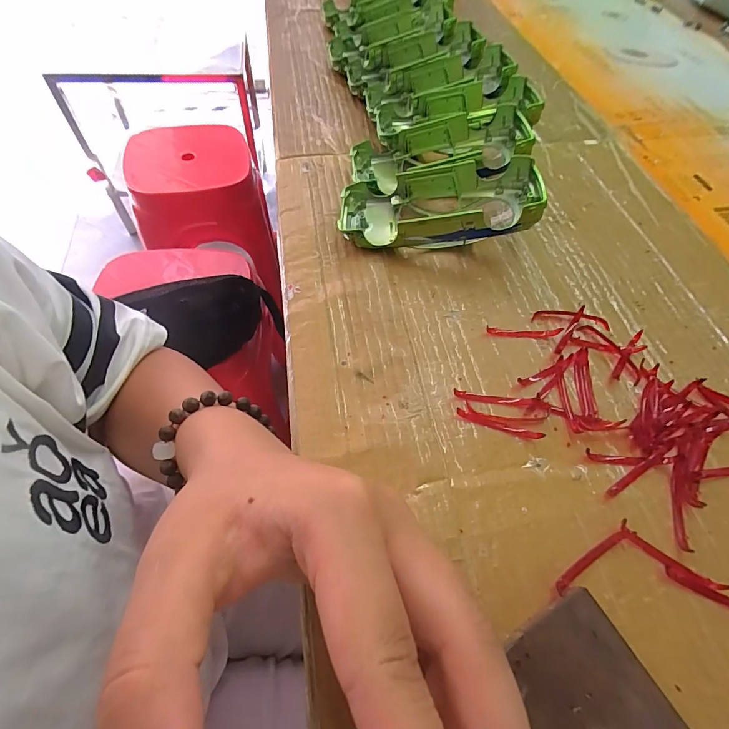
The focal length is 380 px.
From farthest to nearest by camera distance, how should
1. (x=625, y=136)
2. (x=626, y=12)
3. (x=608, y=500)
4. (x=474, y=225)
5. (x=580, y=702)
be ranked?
1. (x=626, y=12)
2. (x=625, y=136)
3. (x=474, y=225)
4. (x=608, y=500)
5. (x=580, y=702)

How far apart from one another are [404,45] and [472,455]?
0.403 m

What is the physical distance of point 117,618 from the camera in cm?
17.7

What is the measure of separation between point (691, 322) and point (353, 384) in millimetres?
220

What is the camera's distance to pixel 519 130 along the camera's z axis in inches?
11.41

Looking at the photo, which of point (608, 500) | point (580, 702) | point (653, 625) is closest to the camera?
point (580, 702)

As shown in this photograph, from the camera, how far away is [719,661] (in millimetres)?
152

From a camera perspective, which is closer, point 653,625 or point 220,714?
point 653,625

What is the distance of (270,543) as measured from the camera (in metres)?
0.107

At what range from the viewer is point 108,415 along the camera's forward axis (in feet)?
0.820

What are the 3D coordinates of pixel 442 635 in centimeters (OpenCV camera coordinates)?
(1.9, 6.6, 9.4)

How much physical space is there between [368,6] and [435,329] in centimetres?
41.3

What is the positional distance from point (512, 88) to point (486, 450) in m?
0.303

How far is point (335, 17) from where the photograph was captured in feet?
1.481

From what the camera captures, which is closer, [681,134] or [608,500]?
[608,500]

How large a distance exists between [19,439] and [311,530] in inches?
6.11

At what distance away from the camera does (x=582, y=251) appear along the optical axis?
0.896 feet

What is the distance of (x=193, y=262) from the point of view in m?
0.698

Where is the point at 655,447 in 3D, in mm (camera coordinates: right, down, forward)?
(148, 42, 196)

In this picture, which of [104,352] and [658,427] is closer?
[658,427]

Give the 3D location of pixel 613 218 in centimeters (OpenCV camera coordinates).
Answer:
(19.1, -11.1, 29.4)

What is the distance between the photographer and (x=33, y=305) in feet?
0.643

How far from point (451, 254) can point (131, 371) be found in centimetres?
23.3
